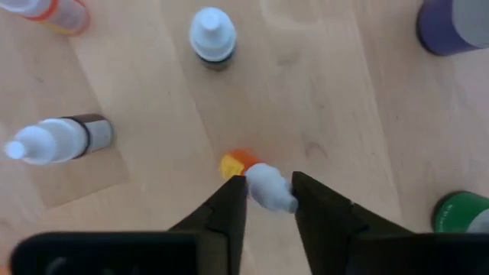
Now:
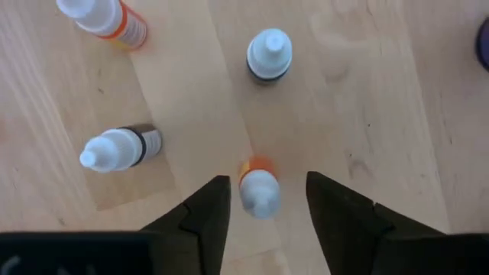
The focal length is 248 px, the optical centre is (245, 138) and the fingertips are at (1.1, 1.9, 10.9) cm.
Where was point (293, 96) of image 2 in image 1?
[246, 81]
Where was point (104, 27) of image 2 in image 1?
[31, 6]
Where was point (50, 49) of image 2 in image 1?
out of view
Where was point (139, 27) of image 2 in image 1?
[76, 9]
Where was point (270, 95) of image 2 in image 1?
[222, 80]
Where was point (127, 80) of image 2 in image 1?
[69, 68]
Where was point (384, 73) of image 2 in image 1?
[334, 55]
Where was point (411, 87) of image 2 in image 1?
[359, 68]
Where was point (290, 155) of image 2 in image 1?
[247, 140]
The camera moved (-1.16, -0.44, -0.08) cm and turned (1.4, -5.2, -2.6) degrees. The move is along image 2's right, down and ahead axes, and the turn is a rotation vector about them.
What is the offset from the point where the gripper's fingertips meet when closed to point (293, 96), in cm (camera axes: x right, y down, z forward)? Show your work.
In image 1: (246, 81)
Lens distortion: small
Without the rotation = (246, 81) rotated by (-1.4, 5.2, 2.6) degrees = (271, 88)
Parallax in x = 271 - 293 = -22 px
Pixels from centre = 271 - 245 = 26 px
Depth = (focal length · move right - pixels from centre · move ahead) / parallax = (248 · (-1.16) - 26 · (-0.08)) / (-22) = (-287.68 - (-2.08)) / (-22) = -285.6 / (-22) = 13.0 cm
Right of the camera = (x - centre x) · depth / focal length = (293 - 245) · 13.0 / 248 = 2.5 cm
Down from the camera = (y - centre y) · depth / focal length = (96 - 138) · 13.0 / 248 = -2.2 cm
Offset = (right, down, depth) - fingertips = (2.5, -2.2, 13.0) - (1.1, 1.9, 10.9) = (1.4, -4.1, 2.1) cm
Would the fingertips close on that exact spot? no
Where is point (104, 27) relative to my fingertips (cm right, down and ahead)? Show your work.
In image 1: (31, 6)
Lens distortion: small
Without the rotation = (31, 6) rotated by (-1.4, 5.2, 2.6) degrees = (75, 14)
Parallax in x = 75 - 104 = -29 px
Pixels from centre = 75 - 245 = -170 px
Depth = (focal length · move right - pixels from centre · move ahead) / parallax = (248 · (-1.16) - (-170) · (-0.08)) / (-29) = (-287.68 - 13.6) / (-29) = -301.28 / (-29) = 10.4 cm
Right of the camera = (x - centre x) · depth / focal length = (104 - 245) · 10.4 / 248 = -5.9 cm
Down from the camera = (y - centre y) · depth / focal length = (27 - 138) · 10.4 / 248 = -4.7 cm
Offset = (right, down, depth) - fingertips = (-5.9, -4.7, 10.4) - (1.1, 1.9, 10.9) = (-7.0, -6.6, -0.5) cm
Would the fingertips close on that exact spot? no
